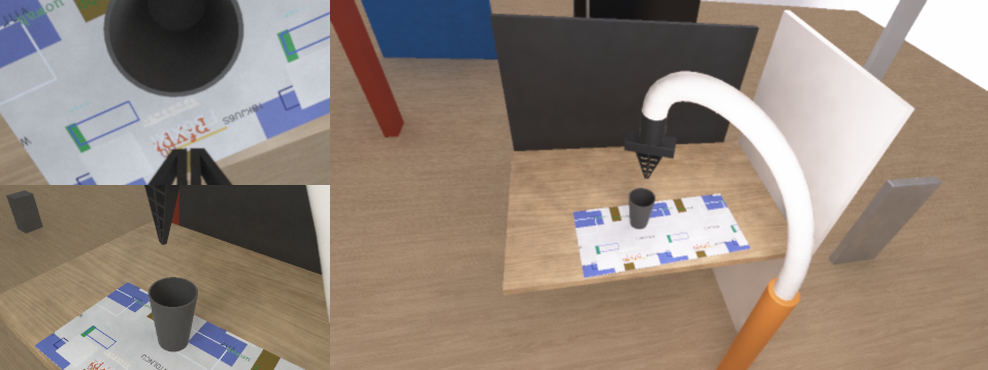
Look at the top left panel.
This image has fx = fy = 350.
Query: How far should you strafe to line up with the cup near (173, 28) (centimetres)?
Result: Maybe 1 centimetre left.
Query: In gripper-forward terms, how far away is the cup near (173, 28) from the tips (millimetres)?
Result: 202 millimetres more.
